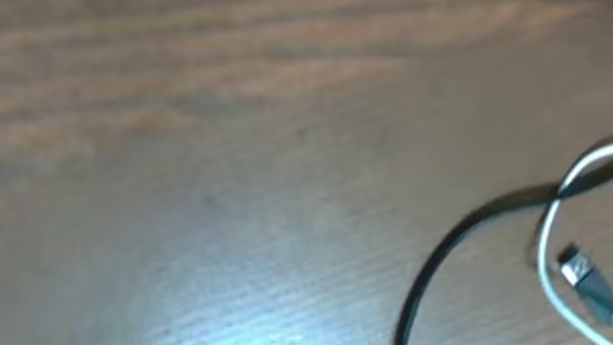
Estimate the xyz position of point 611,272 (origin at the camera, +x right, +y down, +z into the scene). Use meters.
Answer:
(0.158, 0.052, 0.322)

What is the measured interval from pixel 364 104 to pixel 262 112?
0.148ft

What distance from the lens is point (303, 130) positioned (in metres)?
0.29

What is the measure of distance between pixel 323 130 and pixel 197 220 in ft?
0.22

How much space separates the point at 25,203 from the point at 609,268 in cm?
27.2

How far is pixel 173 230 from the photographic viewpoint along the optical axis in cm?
28.9

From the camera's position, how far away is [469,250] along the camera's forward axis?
1.016 feet

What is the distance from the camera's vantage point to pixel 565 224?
31.6cm

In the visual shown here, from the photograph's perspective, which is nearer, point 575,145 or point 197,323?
point 197,323

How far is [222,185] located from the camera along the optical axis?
29.1 centimetres

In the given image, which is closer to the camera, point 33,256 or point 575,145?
point 33,256

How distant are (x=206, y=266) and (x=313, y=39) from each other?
0.357 feet

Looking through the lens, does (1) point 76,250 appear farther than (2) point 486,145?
No

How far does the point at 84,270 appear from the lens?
0.28 meters

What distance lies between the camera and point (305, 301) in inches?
11.80

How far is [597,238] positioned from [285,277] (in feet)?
0.52

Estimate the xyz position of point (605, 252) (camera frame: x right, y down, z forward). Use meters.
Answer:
(0.154, 0.041, 0.321)

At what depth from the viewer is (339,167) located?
298 mm

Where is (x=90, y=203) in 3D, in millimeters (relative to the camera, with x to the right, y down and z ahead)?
(-87, 13, 284)

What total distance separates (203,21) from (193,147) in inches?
2.08

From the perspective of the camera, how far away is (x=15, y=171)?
27.9cm
